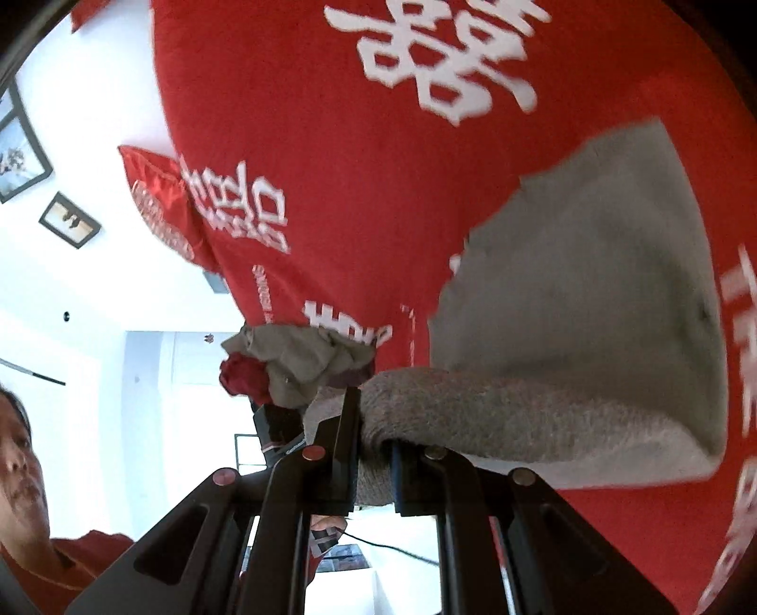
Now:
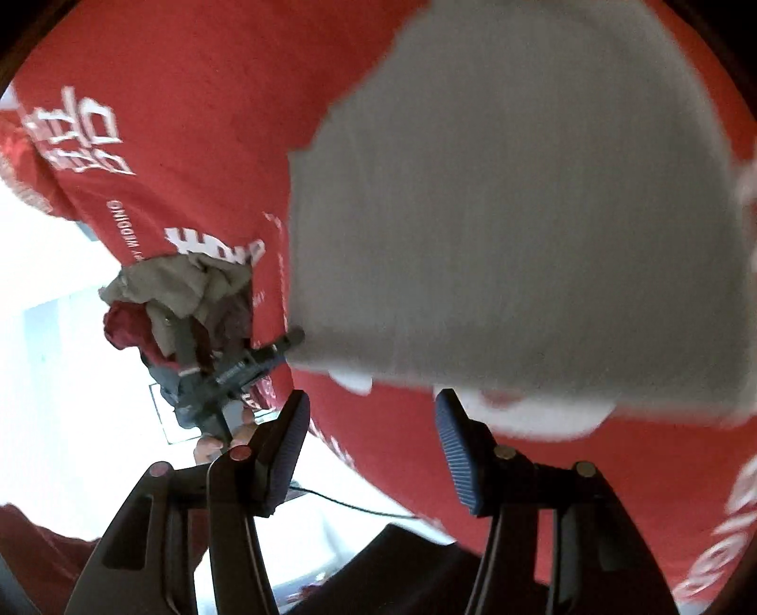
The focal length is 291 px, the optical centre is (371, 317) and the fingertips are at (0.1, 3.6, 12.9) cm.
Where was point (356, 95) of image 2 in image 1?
[513, 217]
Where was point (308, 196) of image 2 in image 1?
[455, 300]
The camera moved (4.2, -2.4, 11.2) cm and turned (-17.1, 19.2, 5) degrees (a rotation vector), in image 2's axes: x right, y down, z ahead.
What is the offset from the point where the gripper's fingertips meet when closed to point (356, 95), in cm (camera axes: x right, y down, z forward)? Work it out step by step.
In image 1: (513, 217)
Lens distortion: too large to triangulate
Estimated depth ~ 21.0 cm
Right of the camera ~ -1.4 cm
Down from the camera ~ -20.6 cm
Offset = (right, down, depth) - fingertips = (-1.4, -20.6, 21.0) - (0.1, 3.6, 12.9) = (-1.5, -24.2, 8.1) cm
If I closed now, would that point be between the fingertips? no
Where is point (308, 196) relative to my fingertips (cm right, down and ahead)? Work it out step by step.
In image 1: (455, 300)
Lens distortion: too large to triangulate
Estimated depth ~ 29.7 cm
Right of the camera ~ -7.0 cm
Down from the camera ~ -13.4 cm
Offset = (right, down, depth) - fingertips = (-7.0, -13.4, 29.7) - (0.1, 3.6, 12.9) = (-7.1, -17.0, 16.8) cm
If I closed now, would that point be between the fingertips? no
